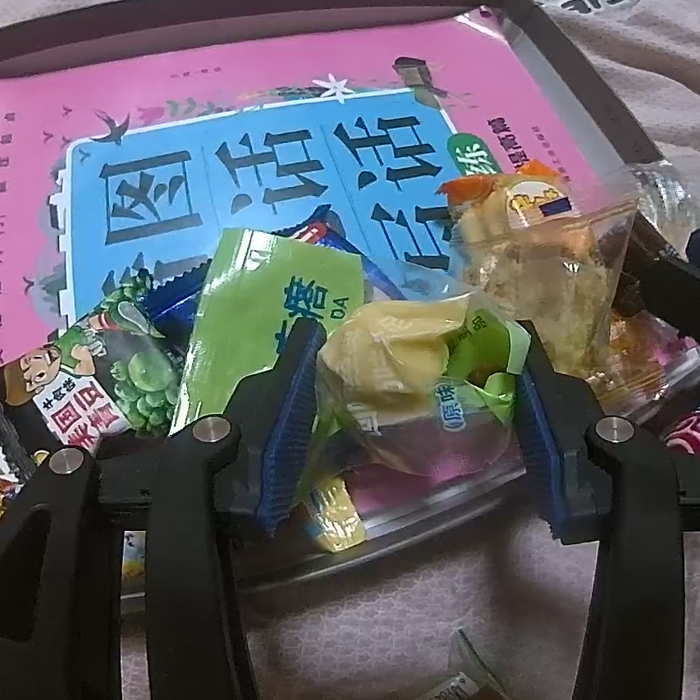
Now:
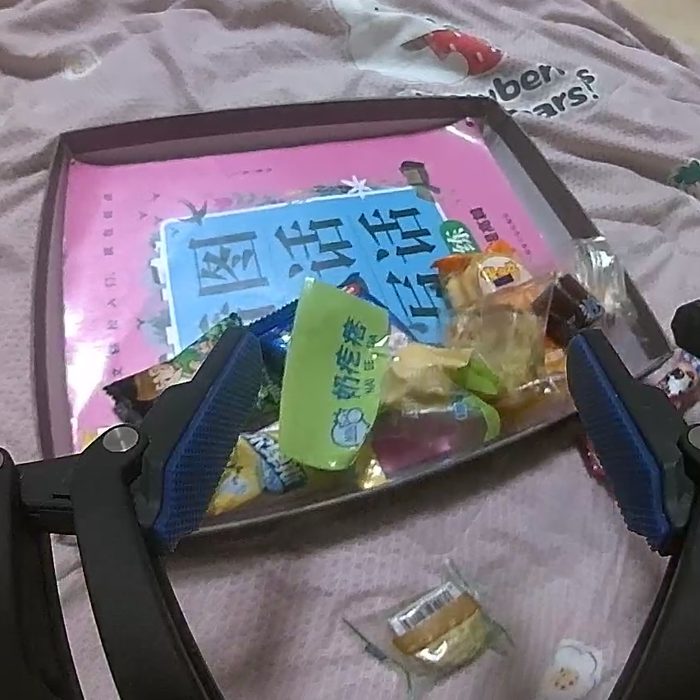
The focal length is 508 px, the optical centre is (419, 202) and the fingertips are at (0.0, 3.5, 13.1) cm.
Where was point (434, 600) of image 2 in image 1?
[440, 696]
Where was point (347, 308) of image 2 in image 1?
[293, 262]
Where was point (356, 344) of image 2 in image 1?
[310, 316]
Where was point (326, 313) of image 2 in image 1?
[260, 272]
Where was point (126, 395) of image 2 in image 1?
out of view
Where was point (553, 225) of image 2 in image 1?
[599, 144]
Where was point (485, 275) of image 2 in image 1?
[516, 206]
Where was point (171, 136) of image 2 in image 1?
[93, 34]
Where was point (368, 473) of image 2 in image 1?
[333, 522]
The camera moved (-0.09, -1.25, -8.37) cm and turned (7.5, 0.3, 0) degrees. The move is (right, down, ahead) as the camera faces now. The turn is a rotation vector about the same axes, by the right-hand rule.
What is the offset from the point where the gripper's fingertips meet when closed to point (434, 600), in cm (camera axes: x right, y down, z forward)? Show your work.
In image 1: (440, 696)
Lens distortion: too large to triangulate
Depth by eye ≈ 15.1 cm
Right of the camera ≈ 0.6 cm
Down from the camera ≈ 15.3 cm
Offset = (right, down, depth) - fingertips = (0.6, 15.3, 15.1) - (0.0, 3.5, 13.1) = (0.6, 11.8, 2.0) cm
Between the fingers? no
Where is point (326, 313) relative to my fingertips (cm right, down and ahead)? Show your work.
In image 1: (260, 272)
Lens distortion: small
Without the rotation = (260, 272) rotated by (-7.5, -0.3, 0) degrees = (253, 342)
Parallax in x = 253 - 326 = -73 px
Pixels from centre = 253 - 419 = -166 px
Depth = (focal length * move right - pixels from centre * move ahead) / parallax = (508 * (-0.09) - (-166) * (-8.37)) / (-73) = (-45.72 - 1389.42) / (-73) = -1435.14 / (-73) = 19.7 cm
Right of the camera = (x - centre x) * depth / focal length = (326 - 419) * 19.7 / 508 = -3.6 cm
Down from the camera = (y - centre y) * depth / focal length = (313 - 202) * 19.7 / 508 = 4.3 cm
Offset = (right, down, depth) - fingertips = (-3.6, 4.3, 19.7) - (0.0, 3.5, 13.1) = (-3.6, 0.8, 6.6) cm
Between the fingers? no
